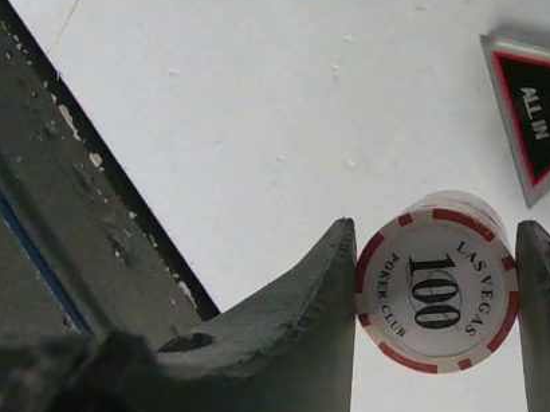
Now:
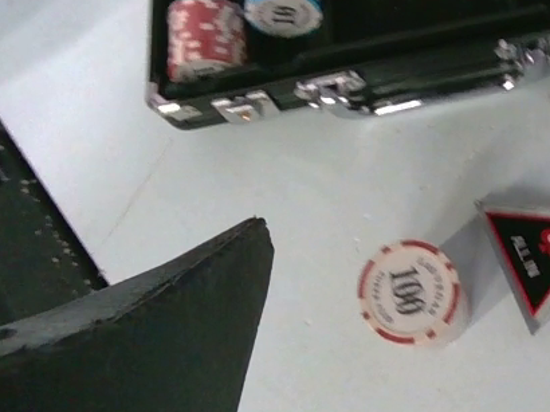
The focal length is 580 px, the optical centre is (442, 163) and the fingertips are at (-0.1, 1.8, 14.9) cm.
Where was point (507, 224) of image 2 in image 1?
[519, 71]
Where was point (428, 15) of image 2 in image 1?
out of view
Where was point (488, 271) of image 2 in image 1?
[488, 124]
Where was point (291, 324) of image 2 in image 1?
[261, 154]
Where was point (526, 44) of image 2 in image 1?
out of view
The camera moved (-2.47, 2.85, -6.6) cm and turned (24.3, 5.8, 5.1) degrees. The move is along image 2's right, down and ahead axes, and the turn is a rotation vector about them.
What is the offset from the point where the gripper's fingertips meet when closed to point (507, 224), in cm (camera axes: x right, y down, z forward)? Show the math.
Same point in image 1: (519, 71)
Lens distortion: small
With the camera's turn undone = (519, 71) rotated by (-24.3, -5.8, -5.1) degrees = (463, 317)
Parallax in y = 317 - 224 = 93 px
Pixels from centre = 317 - 163 = 154 px
Depth = (focal length * move down - pixels from centre * move ahead) / parallax = (580 * 2.85 - 154 * (-6.6)) / 93 = (1653 - (-1016.4)) / 93 = 2669.4 / 93 = 28.7 cm
Right of the camera = (x - centre x) * depth / focal length = (507 - 442) * 28.7 / 580 = 3.2 cm
Down from the camera = (y - centre y) * depth / focal length = (224 - 163) * 28.7 / 580 = 3.0 cm
Offset = (right, down, depth) - fingertips = (3.2, 3.0, 28.7) - (-0.1, 1.8, 14.9) = (3.3, 1.2, 13.8) cm
Between the fingers? no
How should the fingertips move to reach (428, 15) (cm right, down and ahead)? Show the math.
Same point in image 1: out of view, so can't triangulate
Depth: about 32.9 cm
Right of the camera = (x - centre x) * depth / focal length = (428 - 442) * 32.9 / 580 = -0.8 cm
Down from the camera = (y - centre y) * depth / focal length = (15 - 163) * 32.9 / 580 = -8.4 cm
Offset = (right, down, depth) - fingertips = (-0.8, -8.4, 32.9) - (-0.1, 1.8, 14.9) = (-0.7, -10.2, 18.0) cm
Between the fingers? no
